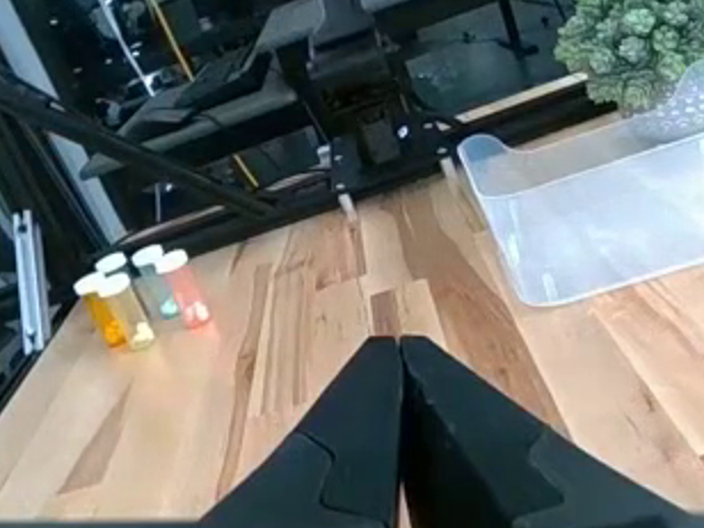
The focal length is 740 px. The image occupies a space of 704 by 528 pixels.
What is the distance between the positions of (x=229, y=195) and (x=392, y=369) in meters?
0.675

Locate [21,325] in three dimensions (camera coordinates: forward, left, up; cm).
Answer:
(70.2, 31.6, -5.9)

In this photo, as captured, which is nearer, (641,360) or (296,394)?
(641,360)

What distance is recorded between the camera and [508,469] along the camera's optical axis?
66 mm

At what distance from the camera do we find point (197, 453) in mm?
440

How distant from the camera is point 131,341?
0.613 m

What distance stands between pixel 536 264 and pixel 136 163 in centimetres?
44.8

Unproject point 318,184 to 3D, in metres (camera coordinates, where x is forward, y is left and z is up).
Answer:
(0.780, 0.035, 0.085)

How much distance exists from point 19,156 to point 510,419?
737mm

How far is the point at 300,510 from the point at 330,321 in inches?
18.72

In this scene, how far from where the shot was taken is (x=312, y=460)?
0.223 ft

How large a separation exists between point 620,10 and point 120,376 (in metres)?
0.477

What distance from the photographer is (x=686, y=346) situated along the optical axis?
375 mm

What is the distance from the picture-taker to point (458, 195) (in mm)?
666

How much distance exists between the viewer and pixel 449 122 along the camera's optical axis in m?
0.763

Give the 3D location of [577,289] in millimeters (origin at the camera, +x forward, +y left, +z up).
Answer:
(442, -133, -14)

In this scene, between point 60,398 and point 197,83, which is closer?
point 60,398

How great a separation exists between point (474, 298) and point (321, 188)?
12.02 inches

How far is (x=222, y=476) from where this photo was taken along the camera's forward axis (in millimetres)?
411

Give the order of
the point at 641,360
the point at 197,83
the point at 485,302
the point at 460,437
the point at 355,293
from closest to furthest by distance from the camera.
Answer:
the point at 460,437 → the point at 641,360 → the point at 485,302 → the point at 355,293 → the point at 197,83

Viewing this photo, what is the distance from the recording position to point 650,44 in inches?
21.68

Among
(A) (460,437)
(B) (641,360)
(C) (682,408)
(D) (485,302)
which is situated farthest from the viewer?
(D) (485,302)

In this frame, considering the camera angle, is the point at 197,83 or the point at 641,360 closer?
the point at 641,360
